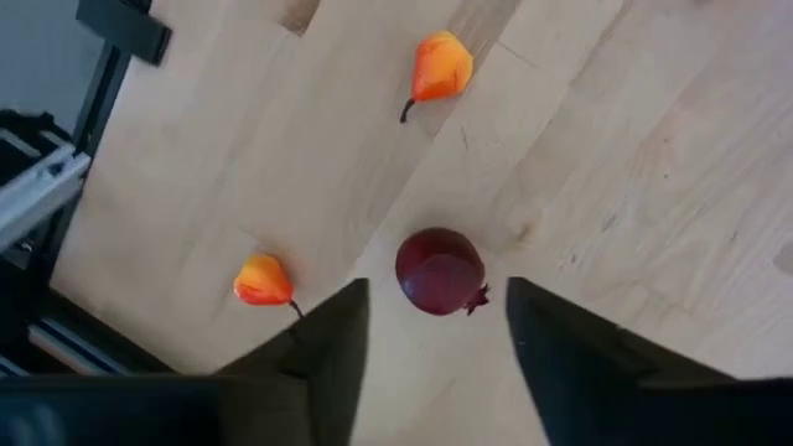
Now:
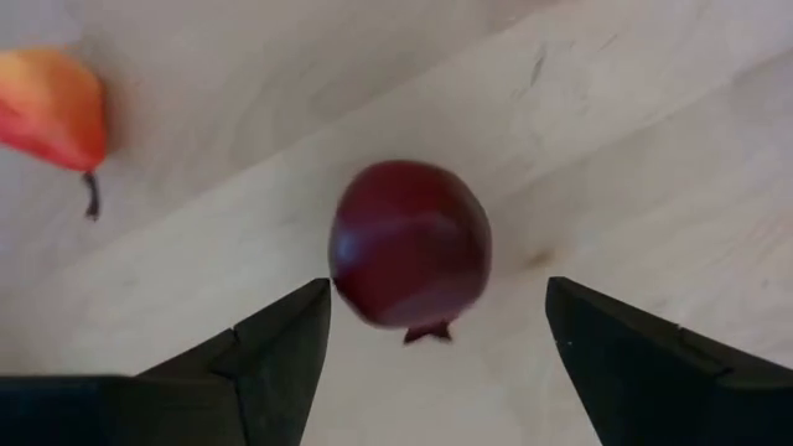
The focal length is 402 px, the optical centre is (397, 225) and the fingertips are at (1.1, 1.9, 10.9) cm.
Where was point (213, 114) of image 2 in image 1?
[328, 244]
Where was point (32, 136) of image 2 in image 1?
[268, 296]
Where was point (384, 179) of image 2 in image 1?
[408, 248]
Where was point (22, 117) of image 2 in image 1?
[261, 290]
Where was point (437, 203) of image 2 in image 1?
[434, 249]
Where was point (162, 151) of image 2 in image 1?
[315, 273]
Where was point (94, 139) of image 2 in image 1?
[286, 284]
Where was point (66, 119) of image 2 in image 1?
[275, 282]
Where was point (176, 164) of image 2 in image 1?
[323, 276]
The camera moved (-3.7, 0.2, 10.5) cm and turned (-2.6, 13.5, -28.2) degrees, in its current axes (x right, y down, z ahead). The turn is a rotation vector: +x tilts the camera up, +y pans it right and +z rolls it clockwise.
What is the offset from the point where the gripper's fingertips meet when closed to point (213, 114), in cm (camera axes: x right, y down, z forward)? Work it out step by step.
In image 1: (328, 244)
Lens distortion: small
Corrected for the turn = (328, 244) rotated by (2.6, -13.5, 28.2) degrees = (232, 166)
Disparity in y = 166 − 114 = 52 px
Pixels from centre = 166 − 225 = -59 px
Depth = (focal length × move down − pixels from centre × move ahead) / disparity = (402 × 0.2 − (-59) × 10.5) / 52 = (80.4 − (-619.5)) / 52 = 699.9 / 52 = 13.5 cm
Right of the camera = (x − centre x) × depth / focal length = (213 − 397) × 13.5 / 402 = -6.2 cm
Down from the camera = (y − centre y) × depth / focal length = (114 − 225) × 13.5 / 402 = -3.7 cm
From the fingertips = (right, down, depth) − fingertips = (-6.2, -3.7, 13.5) − (1.1, 1.9, 10.9) = (-7.3, -5.6, 2.6) cm
Would the fingertips close on that exact spot? no
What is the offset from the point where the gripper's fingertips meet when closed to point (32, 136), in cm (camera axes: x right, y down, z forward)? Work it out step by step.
In image 1: (268, 296)
Lens distortion: small
Corrected for the turn = (268, 296) rotated by (2.6, -13.5, 28.2) degrees = (140, 183)
Disparity in x = 140 − 32 = 108 px
Pixels from centre = 140 − 397 = -257 px
Depth = (focal length × move right − pixels from centre × move ahead) / disparity = (402 × (-3.7) − (-257) × 10.5) / 108 = (-1487.4 − (-2698.5)) / 108 = 1211.1 / 108 = 11.2 cm
Right of the camera = (x − centre x) × depth / focal length = (32 − 397) × 11.2 / 402 = -10.2 cm
Down from the camera = (y − centre y) × depth / focal length = (136 − 225) × 11.2 / 402 = -2.5 cm
From the fingertips = (right, down, depth) − fingertips = (-10.2, -2.5, 11.2) − (1.1, 1.9, 10.9) = (-11.3, -4.4, 0.3) cm
Would the fingertips close on that exact spot? no
